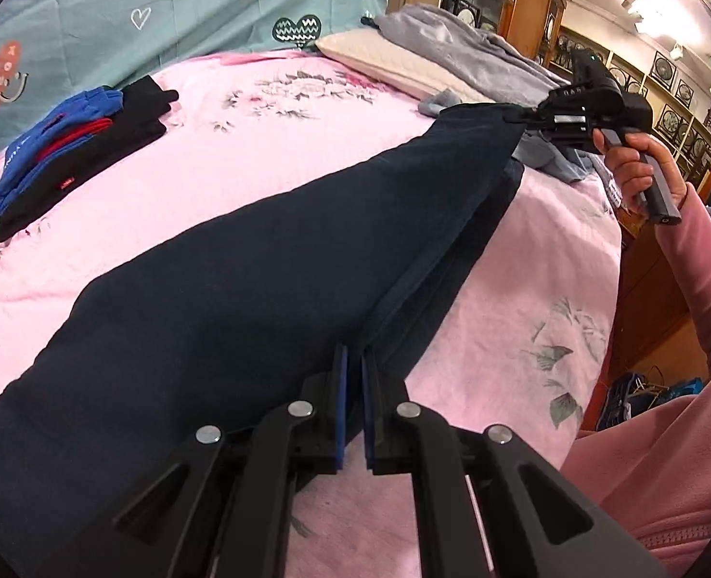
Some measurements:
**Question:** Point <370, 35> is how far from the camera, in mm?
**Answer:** 516

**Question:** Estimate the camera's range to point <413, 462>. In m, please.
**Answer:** 0.065

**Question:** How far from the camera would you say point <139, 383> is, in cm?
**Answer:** 11.3

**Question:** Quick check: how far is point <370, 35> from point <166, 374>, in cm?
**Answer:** 77.2

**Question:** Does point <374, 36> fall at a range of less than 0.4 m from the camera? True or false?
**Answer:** false

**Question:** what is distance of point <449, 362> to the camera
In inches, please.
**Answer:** 6.1

